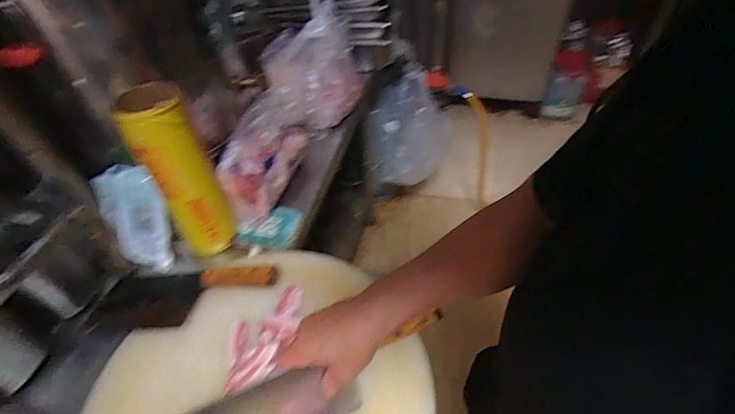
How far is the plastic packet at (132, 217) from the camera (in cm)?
61.0
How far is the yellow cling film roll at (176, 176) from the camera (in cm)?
58.1
